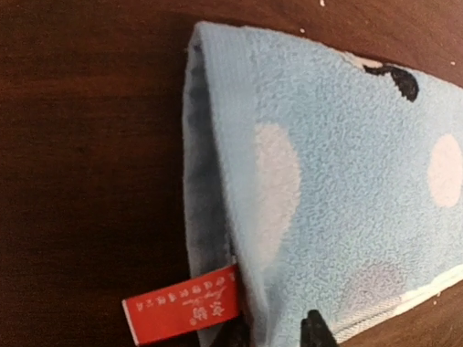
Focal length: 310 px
If the hand sits mid-frame, which side of it, left or right, has more room to spare because of the light blue spotted cloth towel at x=360, y=183?
[a] left [b] right
-> [a] left
Would it be wrong to say the part of the light blue spotted cloth towel at x=360, y=183 is in the right half of the picture?
[a] no [b] yes
-> [a] no
